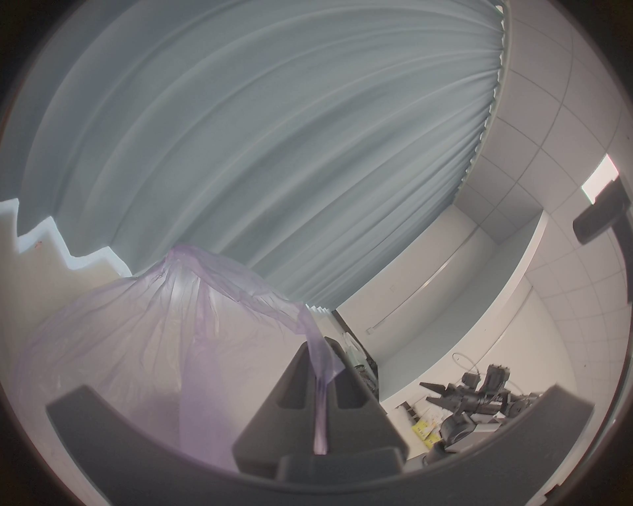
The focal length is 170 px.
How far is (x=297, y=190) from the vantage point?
0.597 meters

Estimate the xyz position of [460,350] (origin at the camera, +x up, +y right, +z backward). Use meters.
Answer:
(-0.813, 1.202, -1.039)

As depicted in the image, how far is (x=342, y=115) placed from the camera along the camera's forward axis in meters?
0.451

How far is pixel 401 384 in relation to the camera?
3.775ft

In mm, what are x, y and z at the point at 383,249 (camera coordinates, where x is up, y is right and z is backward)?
(39, 683, -1665)

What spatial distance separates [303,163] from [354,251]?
91.1 cm

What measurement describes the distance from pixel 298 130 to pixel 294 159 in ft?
0.293

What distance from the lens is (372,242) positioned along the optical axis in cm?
137.6

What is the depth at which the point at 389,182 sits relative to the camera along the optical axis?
880mm

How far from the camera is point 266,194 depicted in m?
0.482

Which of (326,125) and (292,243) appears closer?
(326,125)

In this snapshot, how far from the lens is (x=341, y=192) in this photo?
66.6 centimetres

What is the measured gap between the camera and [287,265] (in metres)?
0.906

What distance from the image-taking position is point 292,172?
18.92 inches

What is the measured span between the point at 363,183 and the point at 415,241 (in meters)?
1.947

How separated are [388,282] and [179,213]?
7.906ft

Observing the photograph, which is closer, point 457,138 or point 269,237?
point 269,237

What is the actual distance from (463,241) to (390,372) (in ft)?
6.867

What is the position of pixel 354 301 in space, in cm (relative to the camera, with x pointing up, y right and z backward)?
(-67.7, 53.3, -233.8)

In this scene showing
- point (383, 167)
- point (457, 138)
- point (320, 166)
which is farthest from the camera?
point (457, 138)

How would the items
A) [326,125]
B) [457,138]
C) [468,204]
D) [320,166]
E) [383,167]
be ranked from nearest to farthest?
[326,125] → [320,166] → [383,167] → [457,138] → [468,204]

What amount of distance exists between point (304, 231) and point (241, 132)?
487 mm

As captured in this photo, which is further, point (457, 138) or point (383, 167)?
point (457, 138)
